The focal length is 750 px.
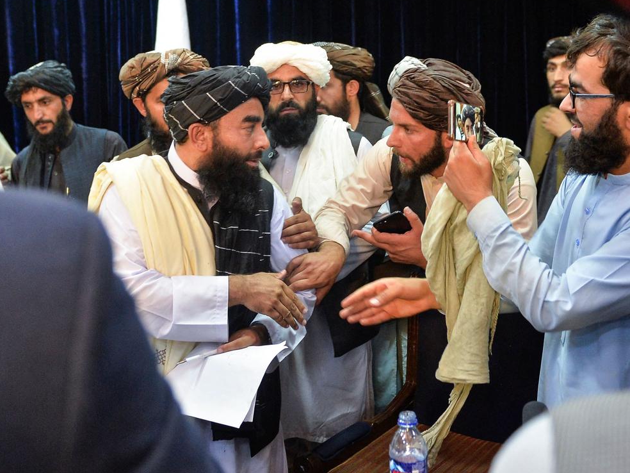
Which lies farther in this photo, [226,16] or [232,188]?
[226,16]

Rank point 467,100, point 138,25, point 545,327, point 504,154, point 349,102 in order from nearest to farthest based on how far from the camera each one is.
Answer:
point 545,327 → point 504,154 → point 467,100 → point 349,102 → point 138,25

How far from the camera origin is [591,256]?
1.79 metres

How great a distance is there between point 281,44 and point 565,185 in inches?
67.3

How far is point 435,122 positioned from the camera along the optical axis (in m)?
2.66

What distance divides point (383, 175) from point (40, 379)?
2.36 m

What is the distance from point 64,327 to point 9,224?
108mm

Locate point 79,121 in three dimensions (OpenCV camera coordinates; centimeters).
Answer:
(-183, -89, 584)

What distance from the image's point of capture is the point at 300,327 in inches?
103

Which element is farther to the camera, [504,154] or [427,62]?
[427,62]

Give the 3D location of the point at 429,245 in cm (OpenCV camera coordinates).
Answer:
(34, 3, 225)

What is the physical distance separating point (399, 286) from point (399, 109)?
0.75m

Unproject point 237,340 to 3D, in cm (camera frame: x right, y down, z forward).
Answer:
(-25, 33, 240)

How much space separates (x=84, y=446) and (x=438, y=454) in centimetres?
172

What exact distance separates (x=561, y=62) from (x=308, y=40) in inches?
95.0

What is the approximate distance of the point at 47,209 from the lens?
2.31 feet

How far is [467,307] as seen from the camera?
2190 mm

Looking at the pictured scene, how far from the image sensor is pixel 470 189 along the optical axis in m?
2.01

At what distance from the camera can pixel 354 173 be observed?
300 cm

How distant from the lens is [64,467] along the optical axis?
0.70 metres

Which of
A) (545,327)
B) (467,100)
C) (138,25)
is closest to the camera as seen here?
(545,327)

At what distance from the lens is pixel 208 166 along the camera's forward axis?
2.52 m
